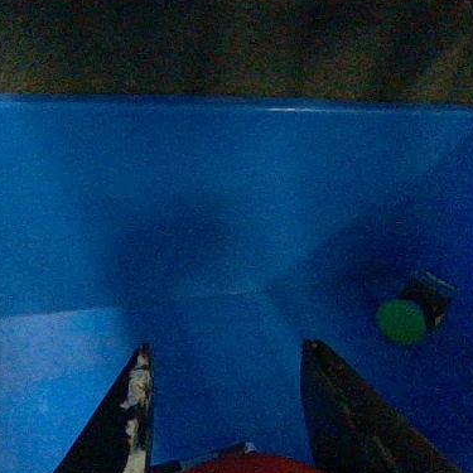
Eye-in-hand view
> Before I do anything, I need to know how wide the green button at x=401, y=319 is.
0.036 metres.
